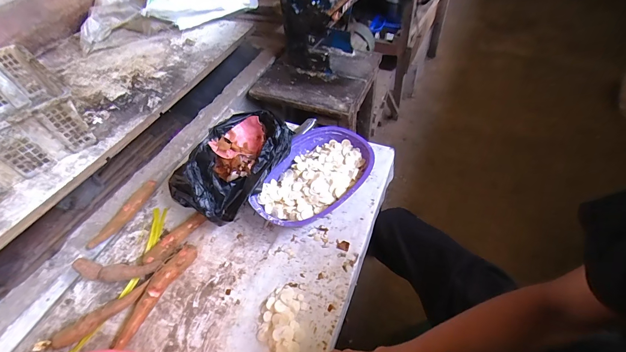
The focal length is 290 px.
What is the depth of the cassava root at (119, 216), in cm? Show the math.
Edge pixels: (155, 181), (92, 248)
Real span ~ 22.3 cm
Span in pixels = sqrt((155 - 92)**2 + (248 - 181)**2) = 92 px
Distance = focal length * real span / span in pixels = 290 * 22.3 / 92 = 70.3 cm
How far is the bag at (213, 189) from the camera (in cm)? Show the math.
Edge pixels: (273, 113), (193, 208)
Real span ~ 29.2 cm
Span in pixels = sqrt((273 - 193)**2 + (208 - 113)**2) = 124 px
Distance = focal length * real span / span in pixels = 290 * 29.2 / 124 = 68.3 cm
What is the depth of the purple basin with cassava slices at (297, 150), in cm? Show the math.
Edge pixels: (350, 130), (279, 225)
Real span ~ 27.9 cm
Span in pixels = sqrt((350 - 279)**2 + (225 - 130)**2) = 119 px
Distance = focal length * real span / span in pixels = 290 * 27.9 / 119 = 68.0 cm
